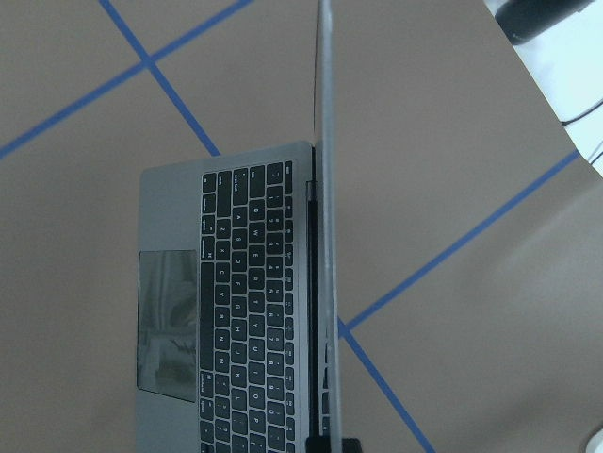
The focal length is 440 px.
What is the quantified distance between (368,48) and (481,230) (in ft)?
0.839

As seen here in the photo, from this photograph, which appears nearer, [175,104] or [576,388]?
[175,104]

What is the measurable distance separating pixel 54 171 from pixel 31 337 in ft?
0.608

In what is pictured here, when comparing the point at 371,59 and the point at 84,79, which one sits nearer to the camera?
the point at 84,79

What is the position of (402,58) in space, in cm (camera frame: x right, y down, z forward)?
(12.1, -20.2, 52.2)

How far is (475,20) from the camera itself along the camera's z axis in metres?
0.534

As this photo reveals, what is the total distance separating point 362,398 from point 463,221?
0.241 m

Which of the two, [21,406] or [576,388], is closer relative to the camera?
[21,406]

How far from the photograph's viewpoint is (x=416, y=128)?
1.714 feet

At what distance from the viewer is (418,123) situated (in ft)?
1.715

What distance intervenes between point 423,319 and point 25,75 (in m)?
0.526

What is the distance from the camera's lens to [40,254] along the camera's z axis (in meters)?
0.483

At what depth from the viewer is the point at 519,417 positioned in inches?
20.87

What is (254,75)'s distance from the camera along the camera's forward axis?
0.497 meters

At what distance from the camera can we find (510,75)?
1.760ft

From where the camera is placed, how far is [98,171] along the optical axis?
48.9 centimetres

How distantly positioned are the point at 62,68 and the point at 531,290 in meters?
0.596

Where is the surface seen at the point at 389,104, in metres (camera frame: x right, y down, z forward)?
(0.105, -0.147, 0.519)

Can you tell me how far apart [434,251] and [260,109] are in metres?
0.263

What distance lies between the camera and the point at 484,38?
0.536 m

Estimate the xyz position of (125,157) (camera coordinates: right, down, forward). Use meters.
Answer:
(-0.197, -0.080, 0.491)
